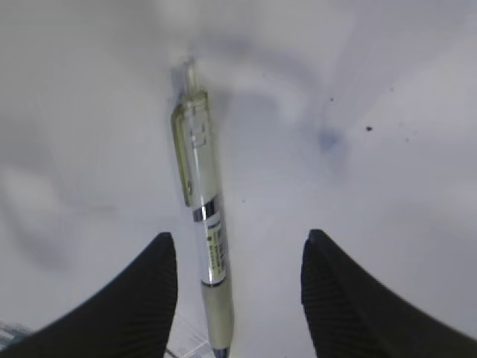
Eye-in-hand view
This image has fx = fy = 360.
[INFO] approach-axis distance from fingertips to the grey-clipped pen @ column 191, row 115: 3.3 cm.
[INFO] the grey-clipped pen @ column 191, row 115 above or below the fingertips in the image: Above.
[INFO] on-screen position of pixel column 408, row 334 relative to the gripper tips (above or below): Below.
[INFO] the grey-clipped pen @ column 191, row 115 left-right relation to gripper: Left.
